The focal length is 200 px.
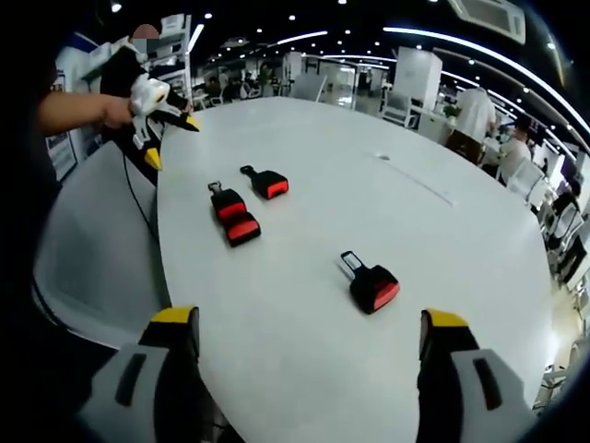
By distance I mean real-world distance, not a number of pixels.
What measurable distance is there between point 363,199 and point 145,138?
454mm

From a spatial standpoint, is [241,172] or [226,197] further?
[241,172]

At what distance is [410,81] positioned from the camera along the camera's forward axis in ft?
10.046

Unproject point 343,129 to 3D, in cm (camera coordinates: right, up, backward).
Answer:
(17.1, 39.4, -71.1)

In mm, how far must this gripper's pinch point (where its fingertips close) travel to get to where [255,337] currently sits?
97

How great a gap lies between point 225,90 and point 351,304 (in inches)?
207.85

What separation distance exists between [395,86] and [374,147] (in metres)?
4.582

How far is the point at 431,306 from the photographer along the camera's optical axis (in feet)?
0.663

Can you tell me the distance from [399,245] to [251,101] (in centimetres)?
165.0

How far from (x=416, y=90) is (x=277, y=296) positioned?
16.575 feet

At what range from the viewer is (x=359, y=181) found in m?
0.410

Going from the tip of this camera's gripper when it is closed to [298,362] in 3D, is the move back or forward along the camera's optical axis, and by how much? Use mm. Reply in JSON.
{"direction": "forward", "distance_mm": 40}

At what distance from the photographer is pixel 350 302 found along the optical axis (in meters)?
0.215

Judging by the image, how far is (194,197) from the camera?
36.2 cm

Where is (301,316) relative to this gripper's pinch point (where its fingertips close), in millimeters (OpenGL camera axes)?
(-3, -38, -78)

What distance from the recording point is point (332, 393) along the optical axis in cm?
13.9

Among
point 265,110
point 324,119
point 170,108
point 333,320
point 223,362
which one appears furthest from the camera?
point 265,110

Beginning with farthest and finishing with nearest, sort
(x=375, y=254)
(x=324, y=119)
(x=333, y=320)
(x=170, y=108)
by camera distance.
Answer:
(x=324, y=119), (x=170, y=108), (x=375, y=254), (x=333, y=320)

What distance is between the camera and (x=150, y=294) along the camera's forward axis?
0.656ft

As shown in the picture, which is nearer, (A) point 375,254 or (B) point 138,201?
(A) point 375,254

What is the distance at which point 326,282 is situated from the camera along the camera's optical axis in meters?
0.235

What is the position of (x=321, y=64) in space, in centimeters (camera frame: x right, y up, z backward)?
(50.8, 411.6, -365.6)

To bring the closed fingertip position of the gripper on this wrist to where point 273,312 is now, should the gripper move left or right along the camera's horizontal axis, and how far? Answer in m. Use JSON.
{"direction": "left", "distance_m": 0.036}

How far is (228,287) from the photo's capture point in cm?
22.6

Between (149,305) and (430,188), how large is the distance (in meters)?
0.608

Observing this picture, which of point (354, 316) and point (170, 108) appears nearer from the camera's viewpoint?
point (354, 316)

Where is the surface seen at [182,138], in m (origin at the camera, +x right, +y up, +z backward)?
(-0.527, 0.390, -0.685)
